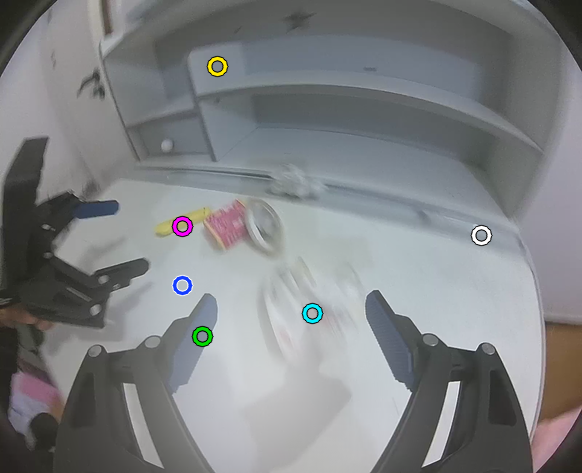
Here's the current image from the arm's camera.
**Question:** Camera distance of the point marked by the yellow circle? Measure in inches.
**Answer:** The camera is 10.4 in from the point marked by the yellow circle.

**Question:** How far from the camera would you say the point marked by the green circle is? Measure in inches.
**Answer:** Maybe 3.5 in.

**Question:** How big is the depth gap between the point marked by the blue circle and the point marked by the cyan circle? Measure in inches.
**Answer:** It's 1.2 in deeper.

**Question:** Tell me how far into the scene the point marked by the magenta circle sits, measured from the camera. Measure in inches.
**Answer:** 10.0 in, roughly.

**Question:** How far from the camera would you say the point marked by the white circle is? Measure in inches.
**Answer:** 7.6 in from the camera.

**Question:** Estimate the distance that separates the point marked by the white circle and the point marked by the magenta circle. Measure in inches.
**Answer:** Estimated: 14.3 in.

